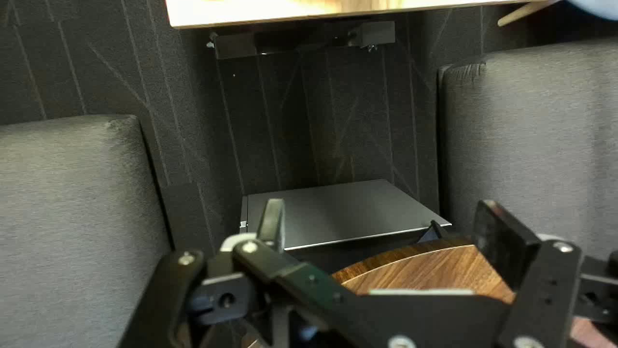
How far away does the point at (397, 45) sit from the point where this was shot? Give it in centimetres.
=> About 132.4 cm from the camera.
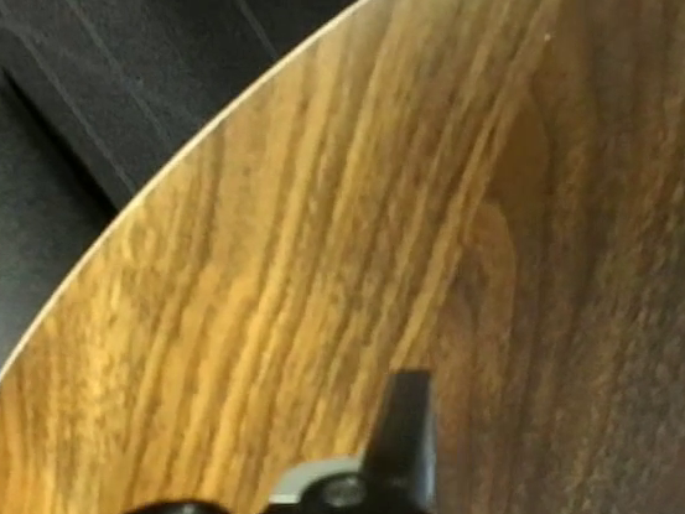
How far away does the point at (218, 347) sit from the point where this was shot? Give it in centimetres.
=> About 23.6 cm from the camera.
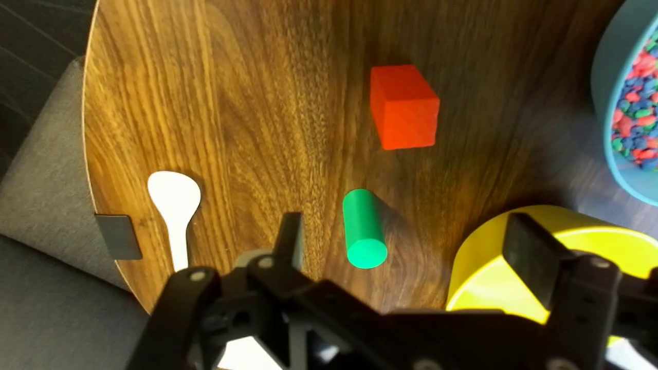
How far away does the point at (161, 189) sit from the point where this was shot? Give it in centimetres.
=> About 28.9 cm from the camera.
